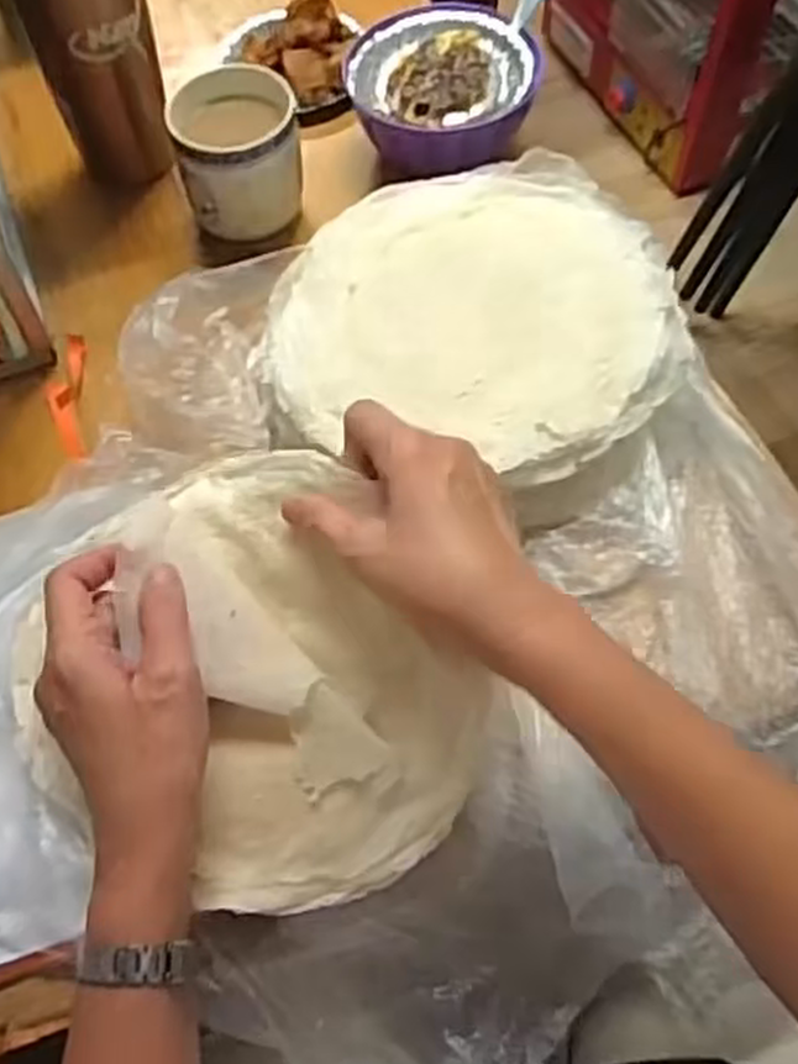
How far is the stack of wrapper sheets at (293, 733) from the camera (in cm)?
47.5
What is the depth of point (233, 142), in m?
0.628
